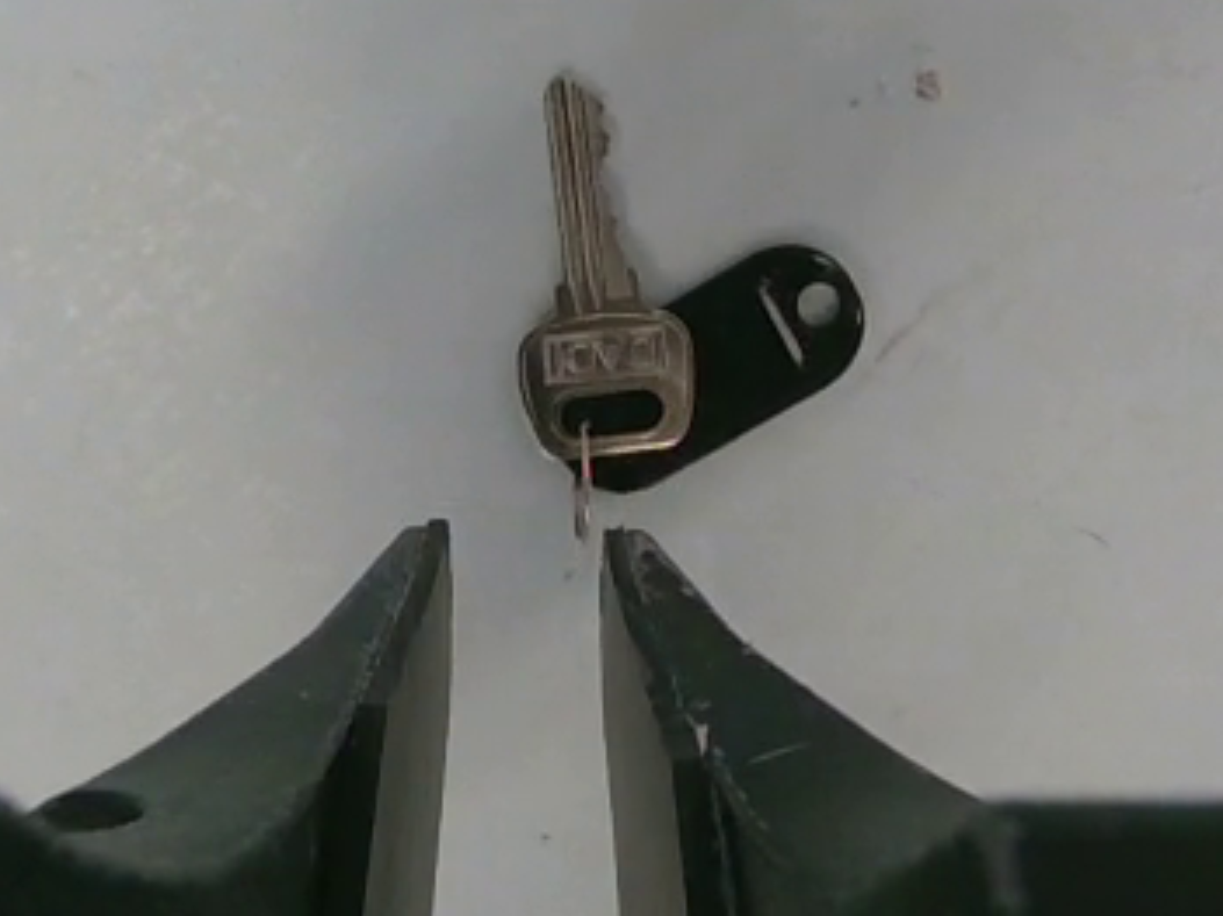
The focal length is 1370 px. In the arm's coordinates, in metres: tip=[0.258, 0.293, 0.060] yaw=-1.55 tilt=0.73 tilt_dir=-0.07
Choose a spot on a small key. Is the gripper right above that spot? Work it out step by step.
Small key: pixel (608, 374)
Spot straight below the gripper: (499, 466)
Gap right in the picture: about 0.015 m
Gap up in the picture: about 0.014 m
Picture right, in the arm's axes = (cos(yaw), sin(yaw)) = (cos(-1.55), sin(-1.55)) = (0.021, -1.000)
Picture up, in the arm's axes = (-sin(yaw), cos(yaw)) = (1.000, 0.021)
Move = gap right * picture right + gap up * picture up = 0.015 * (0.021, -1.000) + 0.014 * (1.000, 0.021) = (0.014, -0.015) m
Target = tip + move = (0.258, 0.293) + (0.014, -0.015) = (0.272, 0.278) m
Distance to move = sqrt(0.014^2 + (-0.015)^2) = 0.021 m
Lined up (within 0.02 m)? 0.021 >= 0.02, so no
